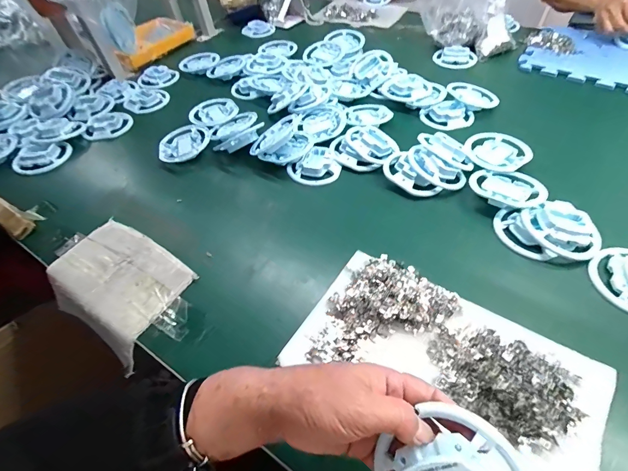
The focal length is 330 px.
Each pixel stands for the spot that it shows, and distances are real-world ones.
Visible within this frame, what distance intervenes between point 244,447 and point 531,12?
2.190 metres

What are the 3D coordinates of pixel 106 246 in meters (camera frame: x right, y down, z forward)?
(-0.324, 0.017, 0.509)

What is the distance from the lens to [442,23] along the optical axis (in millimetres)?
867

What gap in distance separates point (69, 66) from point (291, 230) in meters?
0.959

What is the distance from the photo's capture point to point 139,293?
1.442 feet

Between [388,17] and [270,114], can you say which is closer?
[270,114]

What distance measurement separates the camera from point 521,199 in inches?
19.34

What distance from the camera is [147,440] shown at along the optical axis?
0.842 ft

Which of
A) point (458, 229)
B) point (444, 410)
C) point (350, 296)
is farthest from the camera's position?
point (458, 229)

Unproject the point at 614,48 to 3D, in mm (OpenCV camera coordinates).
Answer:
(751, -468, 816)

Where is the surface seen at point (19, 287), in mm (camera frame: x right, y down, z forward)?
(-912, 160, 1011)

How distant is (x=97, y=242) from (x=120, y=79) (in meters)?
0.666

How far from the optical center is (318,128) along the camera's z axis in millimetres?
653

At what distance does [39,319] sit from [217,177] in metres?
0.471

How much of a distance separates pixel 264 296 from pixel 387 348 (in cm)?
16.5

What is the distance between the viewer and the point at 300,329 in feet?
1.283

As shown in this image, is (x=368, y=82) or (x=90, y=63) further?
(x=90, y=63)

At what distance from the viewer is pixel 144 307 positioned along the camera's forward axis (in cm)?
42.7

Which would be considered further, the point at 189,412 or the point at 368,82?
the point at 368,82

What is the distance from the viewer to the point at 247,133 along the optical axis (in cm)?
59.0

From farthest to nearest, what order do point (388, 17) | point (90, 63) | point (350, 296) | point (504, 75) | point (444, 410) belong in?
point (388, 17), point (90, 63), point (504, 75), point (350, 296), point (444, 410)

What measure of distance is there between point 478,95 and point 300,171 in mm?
436

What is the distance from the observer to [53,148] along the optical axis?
73.4 centimetres
